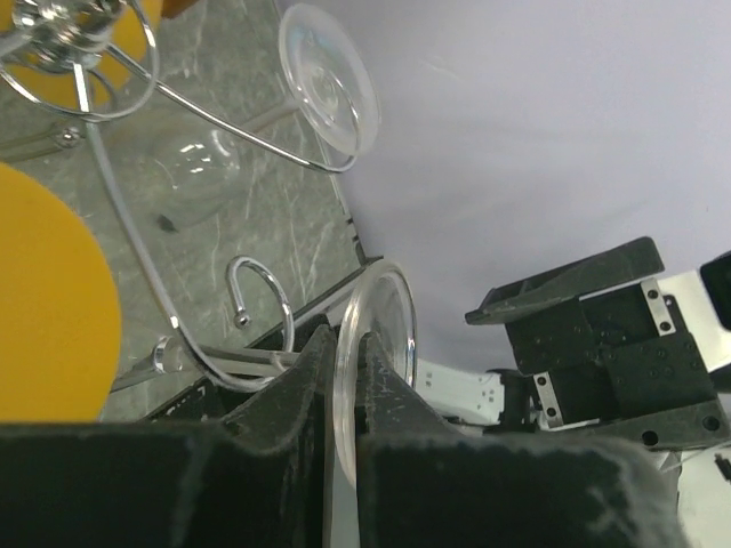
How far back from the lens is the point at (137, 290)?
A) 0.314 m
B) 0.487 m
B)
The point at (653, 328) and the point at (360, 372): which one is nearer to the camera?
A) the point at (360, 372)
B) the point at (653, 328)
A)
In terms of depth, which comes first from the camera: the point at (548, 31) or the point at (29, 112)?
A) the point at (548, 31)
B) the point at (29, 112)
B)
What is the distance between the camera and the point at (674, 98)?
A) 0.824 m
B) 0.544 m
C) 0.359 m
B)
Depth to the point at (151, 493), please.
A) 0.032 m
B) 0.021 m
A)
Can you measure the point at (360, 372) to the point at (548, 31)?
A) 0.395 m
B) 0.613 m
B)
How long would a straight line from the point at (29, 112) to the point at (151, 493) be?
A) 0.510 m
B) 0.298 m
A)
